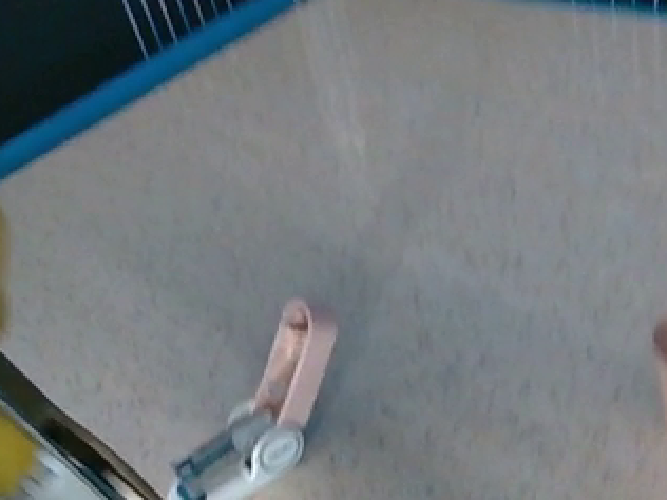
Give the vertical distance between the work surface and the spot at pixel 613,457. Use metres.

0.000 m.

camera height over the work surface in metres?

0.281 m.

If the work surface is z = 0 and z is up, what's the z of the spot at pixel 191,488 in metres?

0.016 m.

